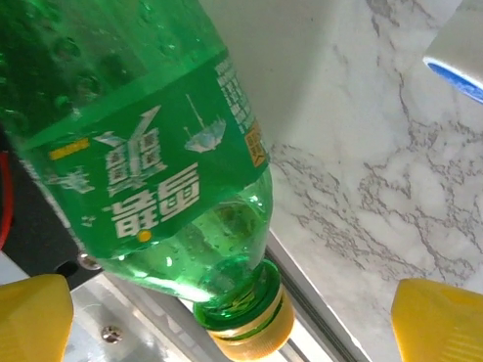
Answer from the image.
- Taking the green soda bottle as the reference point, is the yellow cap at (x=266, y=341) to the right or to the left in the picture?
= right
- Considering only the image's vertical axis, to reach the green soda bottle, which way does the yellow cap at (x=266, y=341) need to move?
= up
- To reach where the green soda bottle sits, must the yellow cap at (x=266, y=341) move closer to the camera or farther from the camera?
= closer
